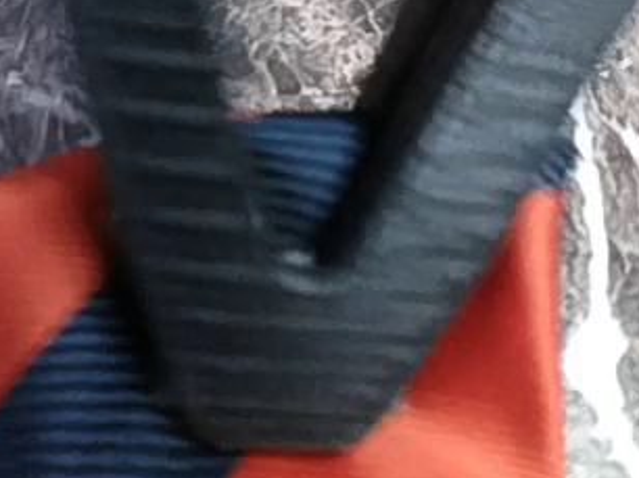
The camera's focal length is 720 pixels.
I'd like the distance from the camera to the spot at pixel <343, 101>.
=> Roughly 153 mm.
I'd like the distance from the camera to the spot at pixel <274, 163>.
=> Roughly 51 mm.
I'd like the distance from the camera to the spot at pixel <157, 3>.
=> Roughly 40 mm.
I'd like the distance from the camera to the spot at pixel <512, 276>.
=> Roughly 55 mm.
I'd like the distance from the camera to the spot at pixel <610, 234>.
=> Roughly 147 mm.
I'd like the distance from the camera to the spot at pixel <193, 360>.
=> Roughly 48 mm.
